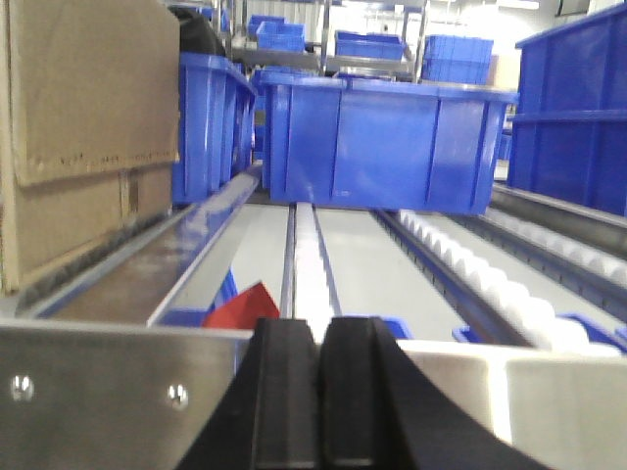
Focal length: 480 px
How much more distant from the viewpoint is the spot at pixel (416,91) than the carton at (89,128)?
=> By about 32.7 centimetres.
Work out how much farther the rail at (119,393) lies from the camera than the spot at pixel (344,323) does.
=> It's 8.0 centimetres farther away.
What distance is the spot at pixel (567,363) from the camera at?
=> The spot at pixel (567,363) sits about 18.7 centimetres away.
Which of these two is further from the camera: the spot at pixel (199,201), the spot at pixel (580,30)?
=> It's the spot at pixel (580,30).
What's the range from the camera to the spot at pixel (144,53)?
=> Around 43.0 centimetres.
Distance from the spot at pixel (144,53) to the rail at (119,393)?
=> Looks like 32.9 centimetres.
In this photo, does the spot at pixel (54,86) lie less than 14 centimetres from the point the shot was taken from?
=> No
